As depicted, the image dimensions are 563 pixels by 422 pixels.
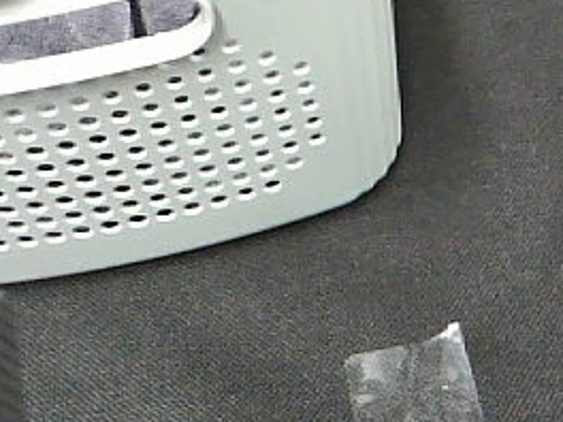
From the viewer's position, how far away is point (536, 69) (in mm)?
459

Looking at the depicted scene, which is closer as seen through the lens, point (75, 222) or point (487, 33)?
point (75, 222)

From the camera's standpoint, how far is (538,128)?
440 mm

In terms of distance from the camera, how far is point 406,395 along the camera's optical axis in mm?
385

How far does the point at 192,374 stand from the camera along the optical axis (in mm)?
404

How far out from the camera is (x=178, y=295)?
16.72 inches

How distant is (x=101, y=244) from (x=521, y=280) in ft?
0.524

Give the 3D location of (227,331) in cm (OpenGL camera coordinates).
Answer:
(-2.0, -4.5, -41.2)

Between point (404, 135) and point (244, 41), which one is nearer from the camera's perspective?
point (244, 41)

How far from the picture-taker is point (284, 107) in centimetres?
36.6

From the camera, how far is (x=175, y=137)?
14.37 inches

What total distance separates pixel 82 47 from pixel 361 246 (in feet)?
0.432

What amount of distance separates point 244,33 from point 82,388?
6.10 inches

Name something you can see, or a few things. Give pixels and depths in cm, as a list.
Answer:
- grey basket (158, 160): 37.4 cm

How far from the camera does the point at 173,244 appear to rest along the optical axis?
419 millimetres

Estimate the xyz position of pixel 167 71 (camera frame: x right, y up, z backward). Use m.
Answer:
(-0.036, 0.044, -0.336)

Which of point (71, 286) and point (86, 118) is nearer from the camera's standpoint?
point (86, 118)

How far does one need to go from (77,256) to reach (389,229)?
0.120 metres
